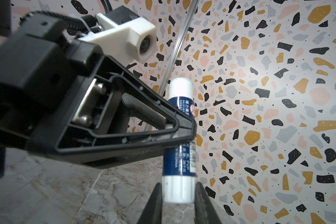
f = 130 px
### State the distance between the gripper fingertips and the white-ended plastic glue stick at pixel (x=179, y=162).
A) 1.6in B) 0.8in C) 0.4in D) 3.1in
B

